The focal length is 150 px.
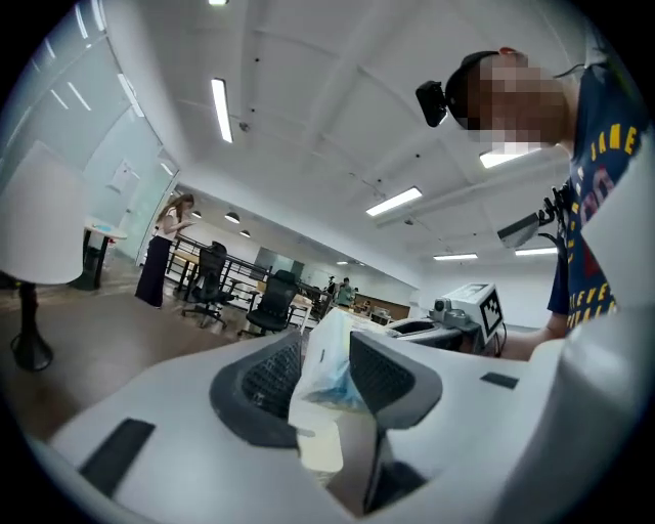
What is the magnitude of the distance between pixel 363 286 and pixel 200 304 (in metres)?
5.22

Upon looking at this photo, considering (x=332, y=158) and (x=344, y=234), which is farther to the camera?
(x=344, y=234)

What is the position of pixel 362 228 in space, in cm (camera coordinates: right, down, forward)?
(105.1, -94.4, 461.8)

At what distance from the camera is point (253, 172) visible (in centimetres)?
335.5

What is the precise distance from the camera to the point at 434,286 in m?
5.05

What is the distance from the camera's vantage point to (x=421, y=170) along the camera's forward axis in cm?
246.6

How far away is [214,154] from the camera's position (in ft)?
9.61

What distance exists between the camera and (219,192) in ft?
9.83

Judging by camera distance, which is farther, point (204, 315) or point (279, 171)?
point (279, 171)

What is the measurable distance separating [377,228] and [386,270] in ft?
4.58

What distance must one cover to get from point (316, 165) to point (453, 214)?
3402 mm

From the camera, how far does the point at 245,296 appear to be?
3.09m

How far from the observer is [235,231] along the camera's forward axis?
5531 millimetres

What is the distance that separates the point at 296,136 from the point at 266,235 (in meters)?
3.85

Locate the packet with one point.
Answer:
(330, 374)

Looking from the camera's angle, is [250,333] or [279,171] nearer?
[250,333]

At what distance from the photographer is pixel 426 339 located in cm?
15.8

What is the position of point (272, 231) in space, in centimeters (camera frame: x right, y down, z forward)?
(-214.9, -107.5, 574.2)
